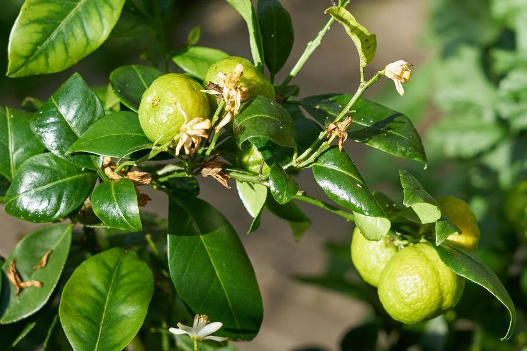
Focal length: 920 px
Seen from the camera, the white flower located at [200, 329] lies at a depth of 45.3 cm.
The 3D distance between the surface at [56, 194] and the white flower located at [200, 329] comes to 9.7 cm.
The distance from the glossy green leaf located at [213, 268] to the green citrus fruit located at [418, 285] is 10.4 cm.
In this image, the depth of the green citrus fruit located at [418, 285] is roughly 44.6 cm.
